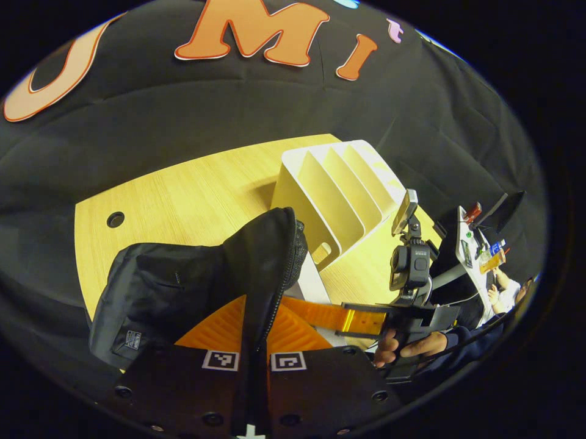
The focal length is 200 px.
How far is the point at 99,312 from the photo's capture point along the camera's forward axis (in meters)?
0.16

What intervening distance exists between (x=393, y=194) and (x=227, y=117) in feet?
1.67

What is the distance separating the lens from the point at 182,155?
491 mm

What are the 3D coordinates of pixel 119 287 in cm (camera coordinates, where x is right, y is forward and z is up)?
(-29.0, 21.6, -13.6)

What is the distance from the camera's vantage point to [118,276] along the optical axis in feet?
0.74

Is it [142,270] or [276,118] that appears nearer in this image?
[142,270]

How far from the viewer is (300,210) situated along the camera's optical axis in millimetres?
385

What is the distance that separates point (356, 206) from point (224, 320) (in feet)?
1.42

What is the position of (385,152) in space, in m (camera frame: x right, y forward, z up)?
(0.591, 1.052, 0.458)

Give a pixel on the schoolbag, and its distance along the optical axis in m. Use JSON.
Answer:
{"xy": [205, 280], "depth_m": 0.287}

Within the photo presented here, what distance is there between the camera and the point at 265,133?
630 mm

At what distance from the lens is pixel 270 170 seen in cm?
60.7

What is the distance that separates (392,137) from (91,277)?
4.508ft

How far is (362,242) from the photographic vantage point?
53.7cm

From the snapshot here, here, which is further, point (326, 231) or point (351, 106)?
point (351, 106)

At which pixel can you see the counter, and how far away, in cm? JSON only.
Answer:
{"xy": [180, 196], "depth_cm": 45.1}

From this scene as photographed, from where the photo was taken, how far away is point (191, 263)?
298mm

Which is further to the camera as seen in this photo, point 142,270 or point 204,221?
point 204,221

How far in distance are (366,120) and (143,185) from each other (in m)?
1.04
